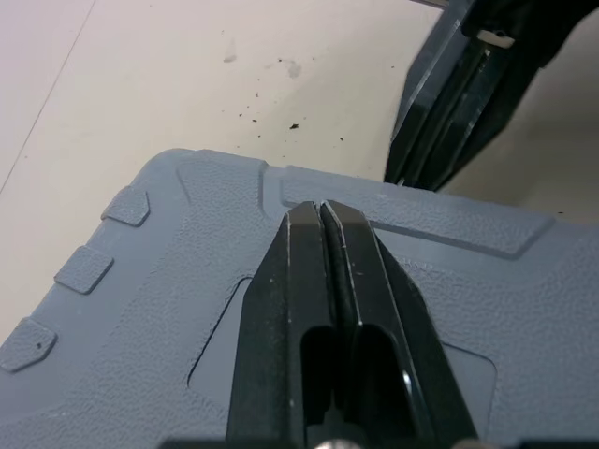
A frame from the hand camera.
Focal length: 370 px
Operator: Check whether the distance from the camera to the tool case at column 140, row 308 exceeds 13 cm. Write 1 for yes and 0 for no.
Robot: 0
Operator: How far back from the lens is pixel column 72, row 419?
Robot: Approx. 8.6 cm
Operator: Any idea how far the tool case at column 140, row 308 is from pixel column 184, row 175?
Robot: Approx. 4.9 cm
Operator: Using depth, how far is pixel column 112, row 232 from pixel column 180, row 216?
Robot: Approx. 2.4 cm
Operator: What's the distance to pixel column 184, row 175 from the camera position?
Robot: Approx. 12.8 cm
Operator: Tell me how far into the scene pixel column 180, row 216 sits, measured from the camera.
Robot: Approx. 11.7 cm
